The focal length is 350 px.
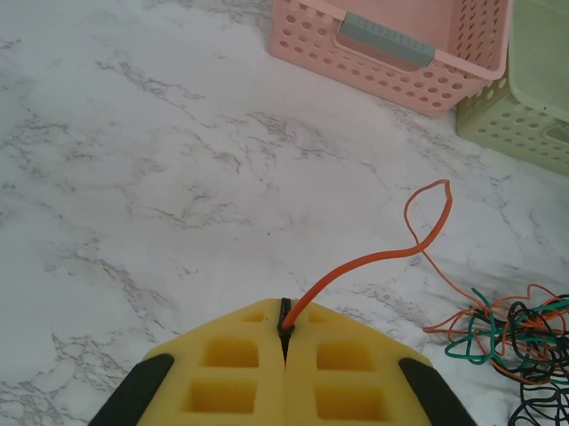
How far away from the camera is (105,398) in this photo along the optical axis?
0.230 metres

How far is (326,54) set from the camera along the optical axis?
32.1cm

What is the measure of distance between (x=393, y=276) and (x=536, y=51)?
1.217 ft

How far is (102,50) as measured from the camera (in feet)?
1.018

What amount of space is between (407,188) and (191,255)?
21.0cm

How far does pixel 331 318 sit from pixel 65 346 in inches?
9.14

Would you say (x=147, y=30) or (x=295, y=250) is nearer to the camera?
(x=295, y=250)

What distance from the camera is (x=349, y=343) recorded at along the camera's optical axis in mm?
72

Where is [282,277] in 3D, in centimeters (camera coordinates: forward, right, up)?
(28.1, 0.0, -5.3)

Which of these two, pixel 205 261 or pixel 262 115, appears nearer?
pixel 205 261

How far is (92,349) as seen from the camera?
237 mm

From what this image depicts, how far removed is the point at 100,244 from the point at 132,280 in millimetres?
37

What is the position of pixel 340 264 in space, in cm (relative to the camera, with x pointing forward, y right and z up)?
(29.6, 4.9, -4.4)

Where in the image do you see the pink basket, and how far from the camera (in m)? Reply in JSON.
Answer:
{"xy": [400, 53], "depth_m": 0.285}

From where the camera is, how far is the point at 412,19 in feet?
1.318

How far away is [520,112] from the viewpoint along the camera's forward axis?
1.007 feet

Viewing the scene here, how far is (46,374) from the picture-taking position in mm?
227

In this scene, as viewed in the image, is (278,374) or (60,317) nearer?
(278,374)
